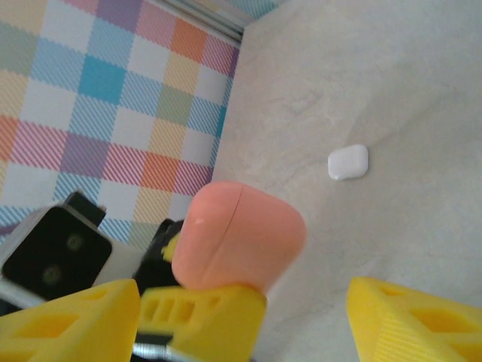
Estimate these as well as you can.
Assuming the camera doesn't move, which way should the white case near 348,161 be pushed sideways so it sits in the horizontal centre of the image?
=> left
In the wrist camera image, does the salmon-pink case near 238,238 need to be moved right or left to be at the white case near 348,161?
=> right
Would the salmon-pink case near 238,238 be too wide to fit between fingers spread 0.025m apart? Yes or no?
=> yes
